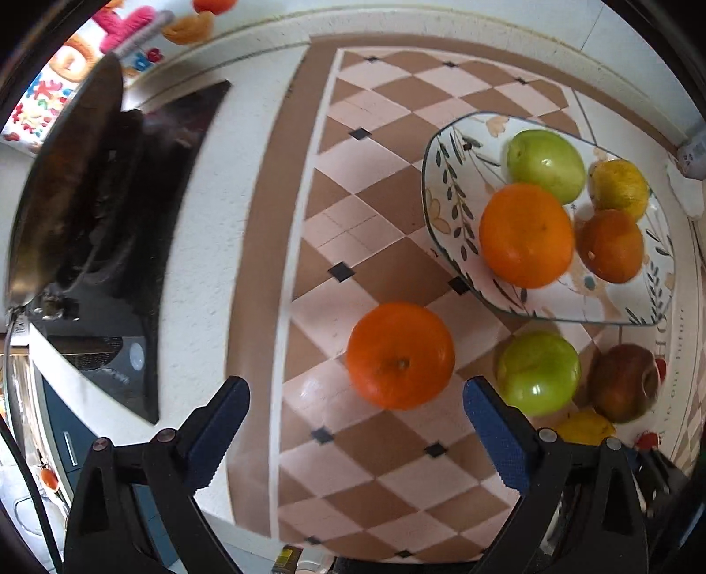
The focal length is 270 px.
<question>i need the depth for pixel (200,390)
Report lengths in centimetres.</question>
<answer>approx. 19.5 centimeters</answer>
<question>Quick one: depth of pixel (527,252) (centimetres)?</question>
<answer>approx. 12.0 centimeters</answer>
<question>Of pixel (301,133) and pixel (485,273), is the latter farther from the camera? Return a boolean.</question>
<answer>false</answer>
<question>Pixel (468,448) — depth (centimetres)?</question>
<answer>approx. 16.3 centimeters</answer>
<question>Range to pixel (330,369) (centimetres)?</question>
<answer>approx. 18.2 centimeters</answer>
